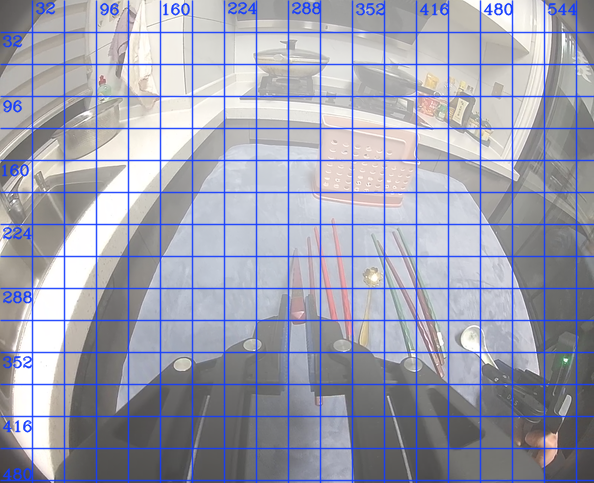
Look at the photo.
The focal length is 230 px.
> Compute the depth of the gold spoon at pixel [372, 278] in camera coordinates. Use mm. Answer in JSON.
{"value_mm": 307}
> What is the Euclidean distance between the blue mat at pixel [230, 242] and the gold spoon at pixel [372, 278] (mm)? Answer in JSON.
{"value_mm": 217}
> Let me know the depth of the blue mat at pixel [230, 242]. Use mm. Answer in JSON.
{"value_mm": 343}
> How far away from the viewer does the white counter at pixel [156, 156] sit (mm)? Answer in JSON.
{"value_mm": 396}
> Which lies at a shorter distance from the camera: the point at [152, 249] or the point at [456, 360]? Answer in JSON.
{"value": "point at [456, 360]"}
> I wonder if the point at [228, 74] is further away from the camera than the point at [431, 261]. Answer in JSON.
{"value": true}
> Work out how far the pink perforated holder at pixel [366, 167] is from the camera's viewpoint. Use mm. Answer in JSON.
{"value_mm": 366}
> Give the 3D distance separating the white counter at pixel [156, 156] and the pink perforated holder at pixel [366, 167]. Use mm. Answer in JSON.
{"value_mm": 423}
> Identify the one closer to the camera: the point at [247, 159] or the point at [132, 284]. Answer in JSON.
{"value": "point at [132, 284]"}
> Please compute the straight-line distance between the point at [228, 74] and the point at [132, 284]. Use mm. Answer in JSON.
{"value_mm": 1119}
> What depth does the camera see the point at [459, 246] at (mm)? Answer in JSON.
{"value_mm": 382}
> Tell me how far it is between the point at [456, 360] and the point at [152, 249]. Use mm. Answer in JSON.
{"value_mm": 558}
